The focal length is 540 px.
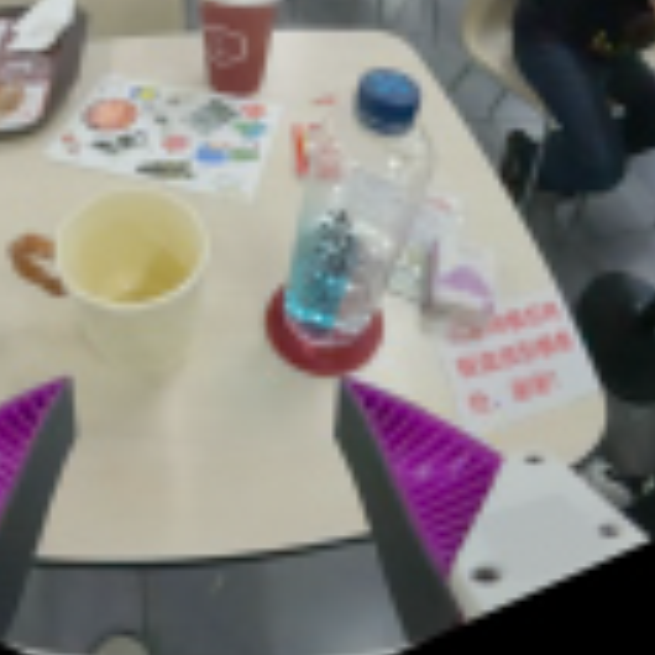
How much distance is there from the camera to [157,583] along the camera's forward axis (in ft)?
3.358

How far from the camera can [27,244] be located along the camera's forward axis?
1.025 ft

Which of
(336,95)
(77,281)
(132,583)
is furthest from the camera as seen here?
(132,583)

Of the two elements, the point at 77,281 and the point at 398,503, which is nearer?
the point at 398,503

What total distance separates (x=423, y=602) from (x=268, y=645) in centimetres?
112.6

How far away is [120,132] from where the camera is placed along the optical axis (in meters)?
0.486

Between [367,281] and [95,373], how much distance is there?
20.4cm

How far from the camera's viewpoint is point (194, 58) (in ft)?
1.875

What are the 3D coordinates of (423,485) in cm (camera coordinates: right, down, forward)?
(2.1, 3.4, 11.1)

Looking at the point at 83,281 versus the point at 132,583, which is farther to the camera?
the point at 132,583

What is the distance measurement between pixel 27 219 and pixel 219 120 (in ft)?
0.729

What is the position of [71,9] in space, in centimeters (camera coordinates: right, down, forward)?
(-31.8, -39.5, 53.9)

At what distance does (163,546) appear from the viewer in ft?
1.021

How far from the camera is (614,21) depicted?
3.124 feet

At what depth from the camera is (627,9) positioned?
909 millimetres

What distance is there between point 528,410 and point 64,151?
0.482 m

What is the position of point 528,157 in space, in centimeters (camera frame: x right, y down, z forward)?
(62.9, -47.0, 150.7)

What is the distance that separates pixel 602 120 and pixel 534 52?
0.238 meters

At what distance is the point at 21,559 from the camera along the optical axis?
8.7 centimetres

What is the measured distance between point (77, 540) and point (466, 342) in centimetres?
31.5

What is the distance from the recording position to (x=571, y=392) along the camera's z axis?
418mm

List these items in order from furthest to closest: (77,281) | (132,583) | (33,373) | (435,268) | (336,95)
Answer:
(132,583), (336,95), (435,268), (33,373), (77,281)

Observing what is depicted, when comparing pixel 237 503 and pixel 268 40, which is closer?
pixel 237 503
